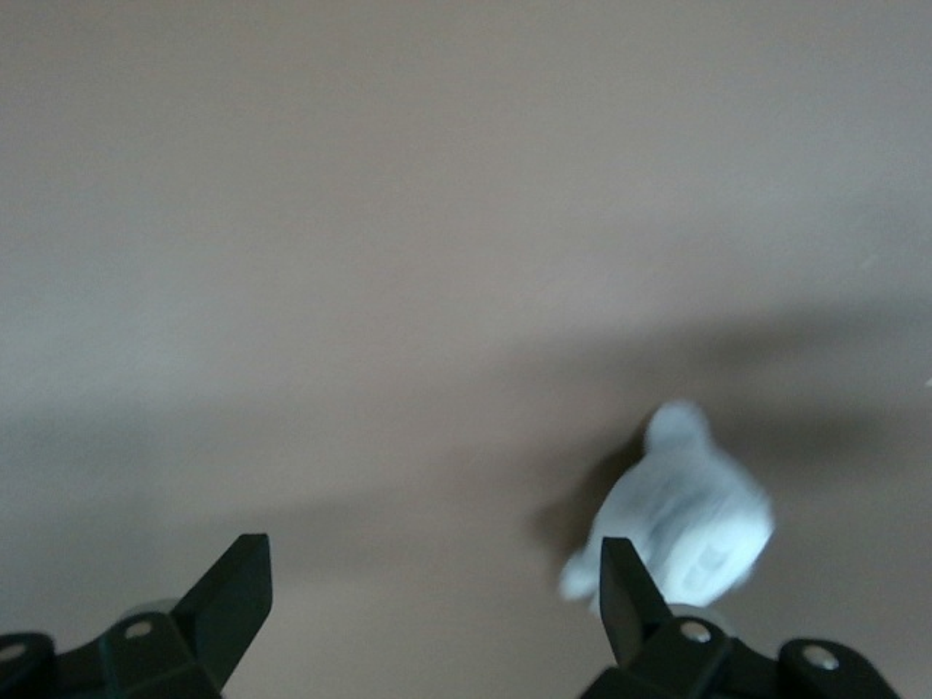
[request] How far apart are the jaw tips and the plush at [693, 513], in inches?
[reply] 5.9
